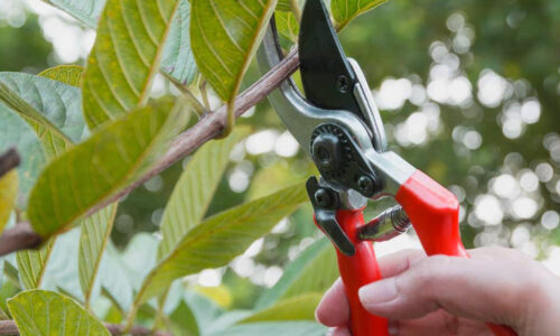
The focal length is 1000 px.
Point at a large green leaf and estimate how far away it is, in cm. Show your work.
Position in the image: (221, 238)
Edges: (136, 300), (304, 188)
Span in the image = √((304 - 136)² + (300 - 188)²) = 202 px
Real span ≈ 7.8 cm
Depth = focal length × real span / span in the image = 1000 × 7.8 / 202 = 38.6 cm
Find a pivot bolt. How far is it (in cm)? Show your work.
Position in the image: (327, 151)
Edges: (323, 133), (330, 170)
Span in the image = √((330 - 323)² + (170 - 133)²) = 38 px
Real span ≈ 1.4 cm
Depth = focal length × real span / span in the image = 1000 × 1.4 / 38 = 36.8 cm
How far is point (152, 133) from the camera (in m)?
0.253
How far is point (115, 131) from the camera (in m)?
0.251
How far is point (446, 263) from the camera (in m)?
0.356
